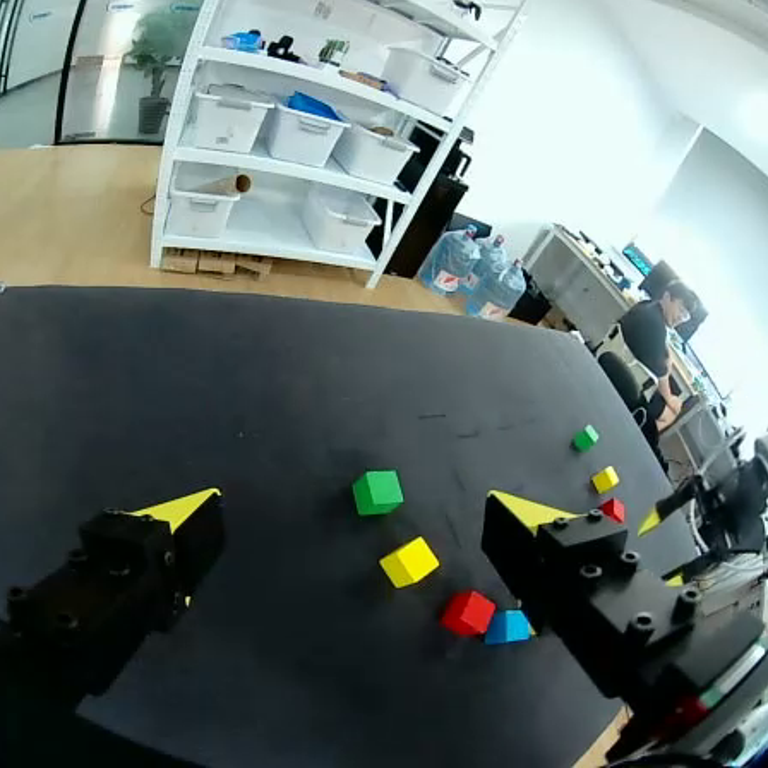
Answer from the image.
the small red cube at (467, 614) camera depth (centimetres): 23
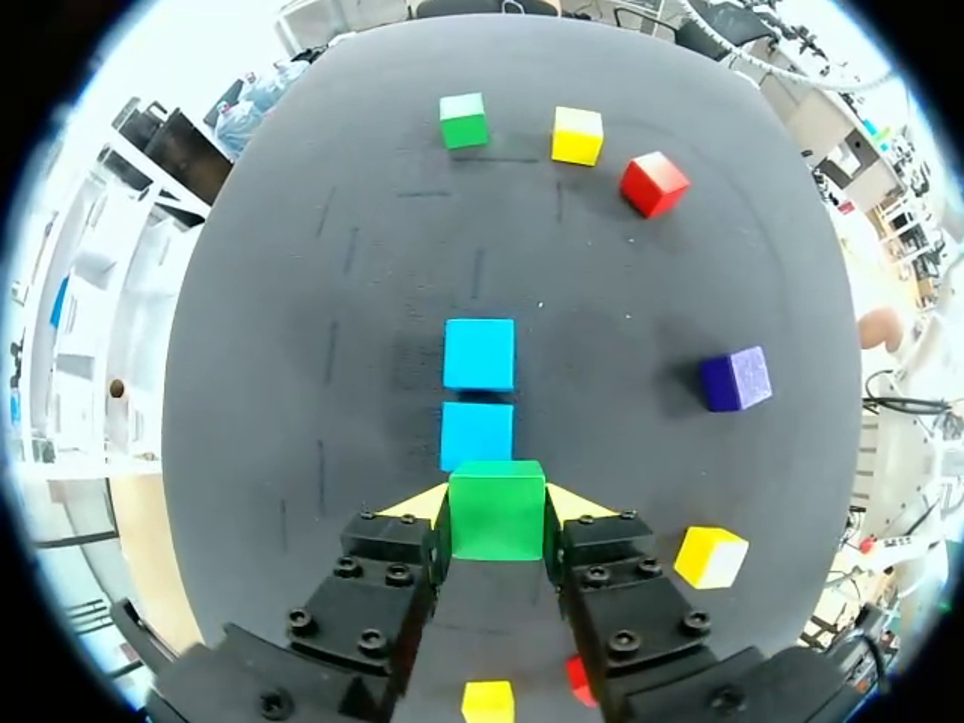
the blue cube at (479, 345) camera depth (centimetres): 14
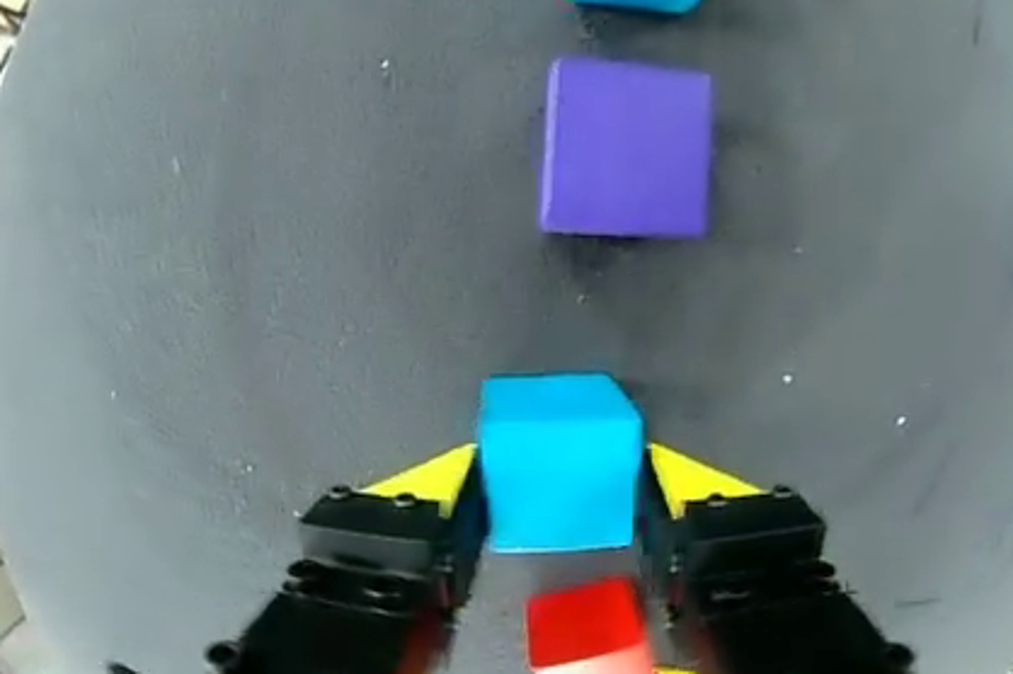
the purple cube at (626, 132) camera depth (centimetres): 8
